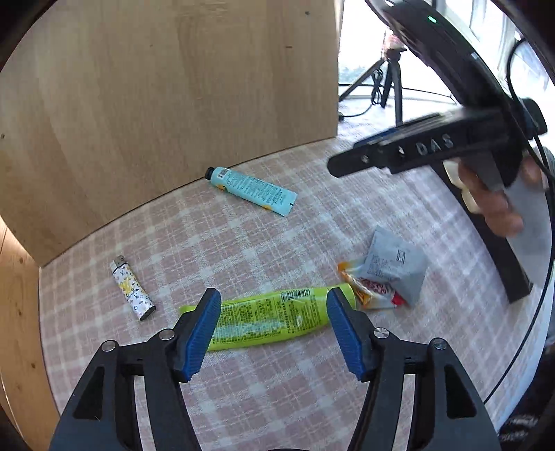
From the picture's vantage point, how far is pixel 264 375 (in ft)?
0.464

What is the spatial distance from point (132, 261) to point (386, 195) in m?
0.304

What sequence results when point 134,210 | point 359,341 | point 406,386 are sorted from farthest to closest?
point 134,210
point 406,386
point 359,341

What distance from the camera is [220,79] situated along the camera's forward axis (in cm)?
18.5

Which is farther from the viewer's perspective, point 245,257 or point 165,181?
point 165,181

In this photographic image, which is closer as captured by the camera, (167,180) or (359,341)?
(359,341)

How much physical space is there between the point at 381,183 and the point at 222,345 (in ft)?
0.853

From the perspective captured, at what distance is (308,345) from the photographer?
0.508 ft

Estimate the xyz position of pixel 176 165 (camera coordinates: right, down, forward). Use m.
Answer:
(-0.120, -0.086, 0.232)

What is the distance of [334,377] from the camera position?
140 millimetres

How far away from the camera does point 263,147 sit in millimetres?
271

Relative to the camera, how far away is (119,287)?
170mm

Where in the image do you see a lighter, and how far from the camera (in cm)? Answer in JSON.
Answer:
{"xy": [132, 293], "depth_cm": 16.6}

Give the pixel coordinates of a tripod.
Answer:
(389, 76)

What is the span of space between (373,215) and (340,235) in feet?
0.174

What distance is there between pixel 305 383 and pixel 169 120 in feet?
0.942

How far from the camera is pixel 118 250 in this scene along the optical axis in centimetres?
19.2

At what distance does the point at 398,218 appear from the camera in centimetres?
22.2

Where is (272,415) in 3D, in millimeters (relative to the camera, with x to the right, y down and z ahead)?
(-2, 141, 123)
